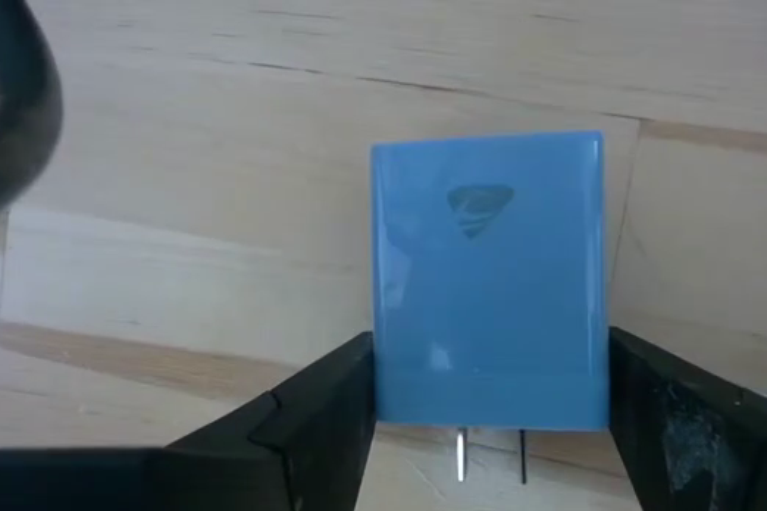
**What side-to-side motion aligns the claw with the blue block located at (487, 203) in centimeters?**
left 0.3 centimetres

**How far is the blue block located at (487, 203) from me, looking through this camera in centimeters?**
9.2 centimetres

